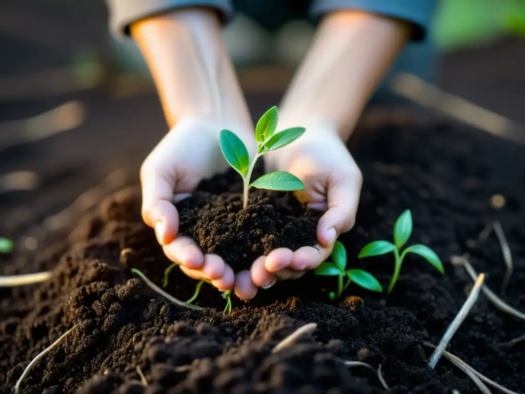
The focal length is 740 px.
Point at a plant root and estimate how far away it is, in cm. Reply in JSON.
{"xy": [457, 321], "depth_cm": 57.8}
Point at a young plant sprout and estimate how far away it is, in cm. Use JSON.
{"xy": [263, 148], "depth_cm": 56.0}
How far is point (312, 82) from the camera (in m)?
0.718
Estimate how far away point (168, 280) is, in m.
0.603
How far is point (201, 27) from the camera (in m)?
0.713
